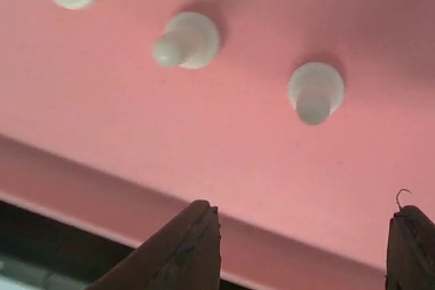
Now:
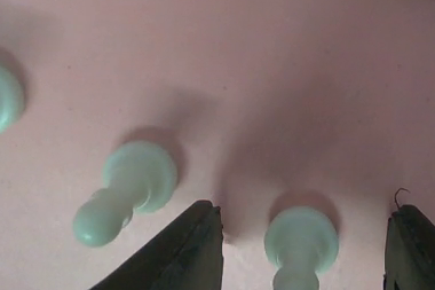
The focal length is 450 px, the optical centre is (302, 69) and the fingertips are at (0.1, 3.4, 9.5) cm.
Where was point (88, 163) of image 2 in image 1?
[152, 31]
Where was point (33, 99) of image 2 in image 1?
out of view
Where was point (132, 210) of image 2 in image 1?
[188, 56]
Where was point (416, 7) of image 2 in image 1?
out of view
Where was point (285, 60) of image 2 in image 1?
out of view
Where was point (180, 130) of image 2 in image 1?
[223, 4]
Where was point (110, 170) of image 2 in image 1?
[171, 26]
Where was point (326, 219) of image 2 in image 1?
[335, 72]
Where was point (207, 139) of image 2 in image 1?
[244, 10]
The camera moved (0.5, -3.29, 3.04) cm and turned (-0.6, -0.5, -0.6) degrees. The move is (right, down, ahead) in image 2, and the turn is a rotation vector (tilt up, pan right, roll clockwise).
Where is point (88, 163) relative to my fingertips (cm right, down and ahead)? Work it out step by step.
Match in image 1: (152, 31)
Lens distortion: small
Corrected for the turn = (152, 31) rotated by (0.6, 0.5, 0.6) degrees = (157, 25)
Parallax in y = 25 − 163 = -138 px
Pixels from centre = 25 − 69 = -44 px
Depth = (focal length × move down − pixels from centre × move ahead) / parallax = (450 × (-3.29) − (-44) × 3.04) / (-138) = (-1480.5 − (-133.76)) / (-138) = -1346.74 / (-138) = 9.8 cm
Right of the camera = (x − centre x) × depth / focal length = (88 − 302) × 9.8 / 450 = -4.7 cm
Down from the camera = (y − centre y) × depth / focal length = (163 − 69) × 9.8 / 450 = 2.0 cm
From the fingertips = (right, down, depth) − fingertips = (-4.7, 2.0, 9.8) − (0.1, 3.4, 9.5) = (-4.8, -1.4, 0.3) cm
Would closing now pinch that exact spot? maybe
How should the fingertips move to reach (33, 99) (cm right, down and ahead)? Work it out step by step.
Match in image 1: out of view, so can't triangulate
Depth ≈ 9.7 cm
Right of the camera = (x − centre x) × depth / focal length = (33 − 302) × 9.7 / 450 = -5.8 cm
Down from the camera = (y − centre y) × depth / focal length = (99 − 69) × 9.7 / 450 = 0.6 cm
From the fingertips = (right, down, depth) − fingertips = (-5.8, 0.6, 9.7) − (0.1, 3.4, 9.5) = (-5.9, -2.8, 0.2) cm
Would closing now pinch that exact spot? no
